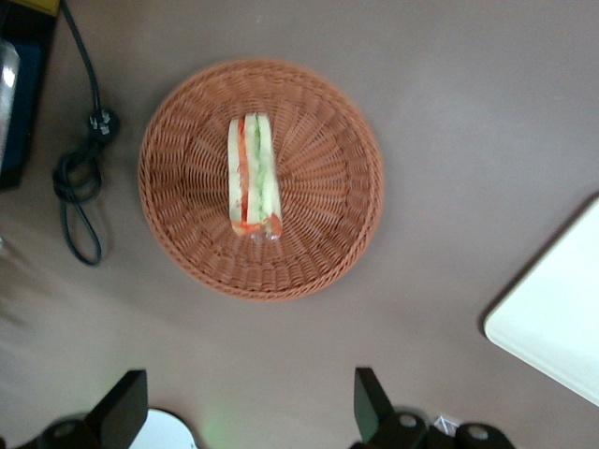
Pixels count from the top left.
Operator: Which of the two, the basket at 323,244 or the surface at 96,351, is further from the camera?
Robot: surface at 96,351
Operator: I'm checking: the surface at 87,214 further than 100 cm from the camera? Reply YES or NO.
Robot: NO.
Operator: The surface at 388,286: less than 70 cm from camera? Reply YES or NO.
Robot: YES.
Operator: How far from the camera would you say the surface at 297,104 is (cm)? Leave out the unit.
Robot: 43.2
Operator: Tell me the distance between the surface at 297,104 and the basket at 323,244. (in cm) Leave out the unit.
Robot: 18.1
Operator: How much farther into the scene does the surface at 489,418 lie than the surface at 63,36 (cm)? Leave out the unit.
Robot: 15.2
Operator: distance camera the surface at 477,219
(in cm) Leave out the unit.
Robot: 48.3
